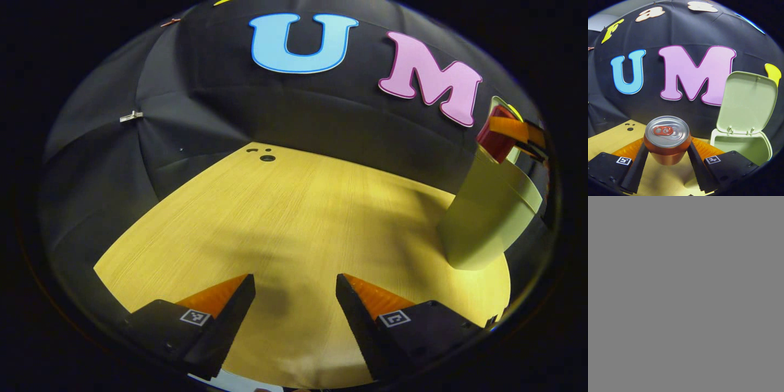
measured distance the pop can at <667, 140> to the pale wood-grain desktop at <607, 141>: 69.0cm
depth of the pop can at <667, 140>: 9.0cm
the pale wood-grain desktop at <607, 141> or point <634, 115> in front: the pale wood-grain desktop at <607, 141>
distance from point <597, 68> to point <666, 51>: 81.4cm
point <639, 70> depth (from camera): 45.3cm
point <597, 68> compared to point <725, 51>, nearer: point <725, 51>
